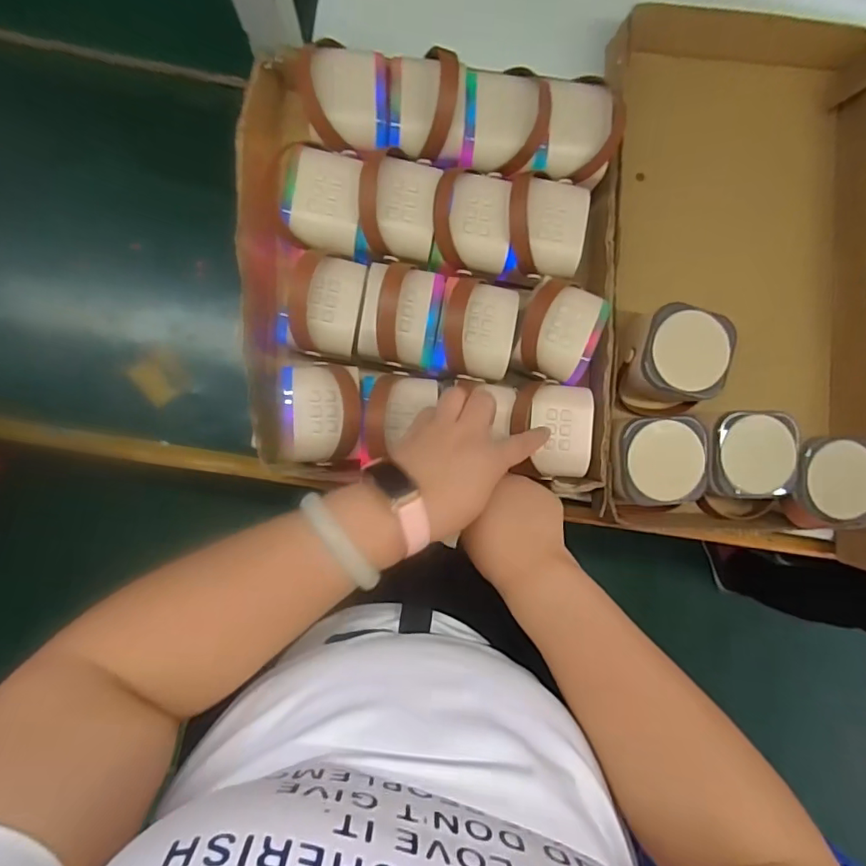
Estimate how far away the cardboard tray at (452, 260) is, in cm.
50.7
